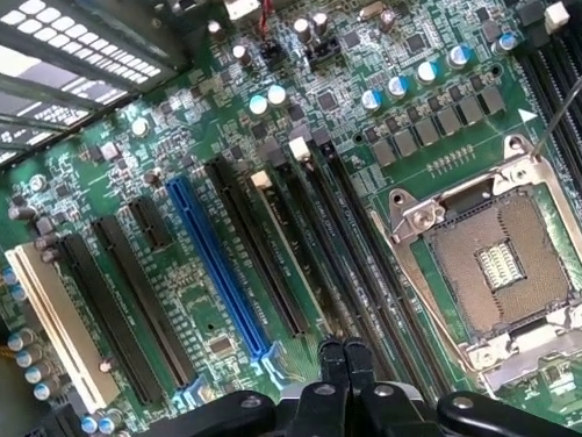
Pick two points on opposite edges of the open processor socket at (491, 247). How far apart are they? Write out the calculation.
Real size ≈ 8.4 cm
Endpoints: (461, 183), (542, 357)
Size in the image = √((542 − 461)² + (357 − 183)²) = 192 px
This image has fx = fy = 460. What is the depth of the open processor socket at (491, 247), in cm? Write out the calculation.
Depth = focal length × real size ÷ size in the image = 460 × 8.4 ÷ 192 = 20.1 cm
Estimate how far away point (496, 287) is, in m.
0.208
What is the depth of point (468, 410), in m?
0.101
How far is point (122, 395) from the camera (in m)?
0.229
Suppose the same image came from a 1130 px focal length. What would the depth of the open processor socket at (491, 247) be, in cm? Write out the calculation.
Depth = focal length × real size ÷ size in the image = 1130 × 8.4 ÷ 192 = 49.4 cm
